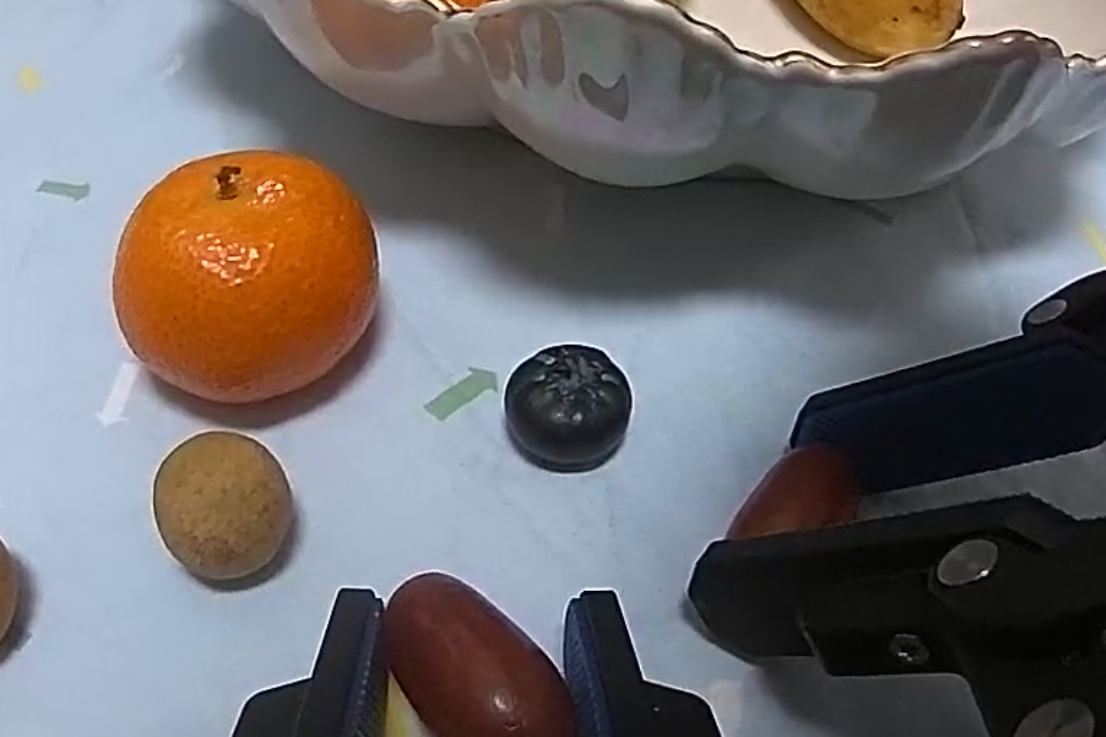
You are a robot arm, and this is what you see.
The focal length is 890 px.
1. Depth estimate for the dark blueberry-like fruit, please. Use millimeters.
141
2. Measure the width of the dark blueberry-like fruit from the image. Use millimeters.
21
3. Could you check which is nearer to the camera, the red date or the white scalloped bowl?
red date
